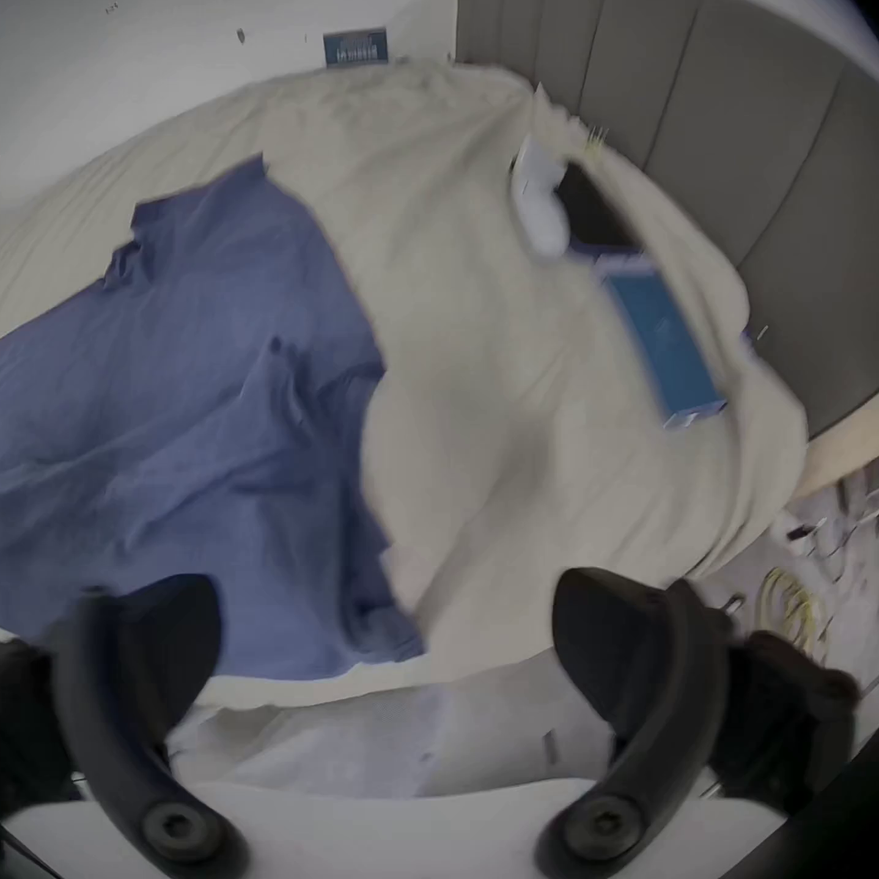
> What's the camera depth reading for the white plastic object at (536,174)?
247 mm
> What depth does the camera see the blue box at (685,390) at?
202 mm
